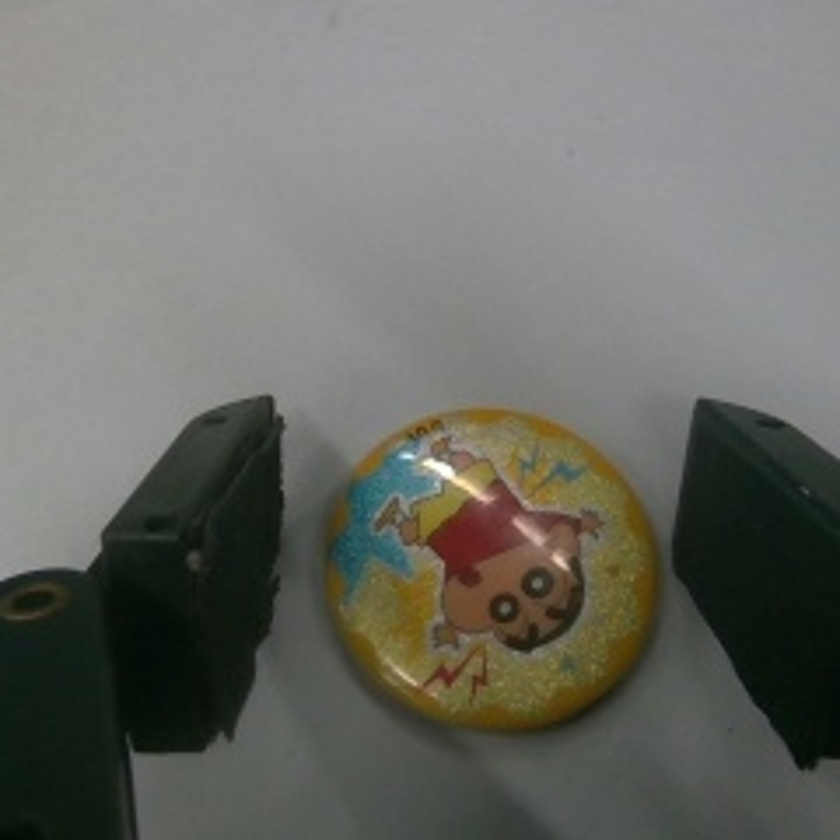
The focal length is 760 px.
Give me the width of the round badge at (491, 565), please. 4.5 centimetres
